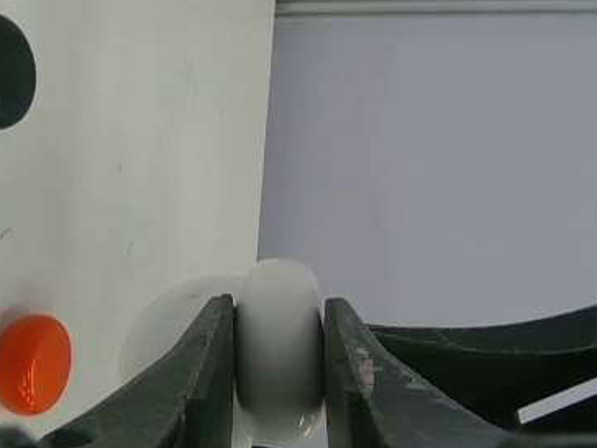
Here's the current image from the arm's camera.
Need the closer of the surface at column 89, row 173 and the surface at column 522, row 0 to the camera.
surface at column 89, row 173

In this picture, how far from the camera is the surface at column 320, row 25? In cm, please.
88.0

Which one is closer to the lens, the surface at column 28, row 389 or the surface at column 281, row 187, in this image?
surface at column 28, row 389

What's the straight distance from the surface at column 281, row 187 over to the surface at column 320, row 25? In cm, please.
23.1

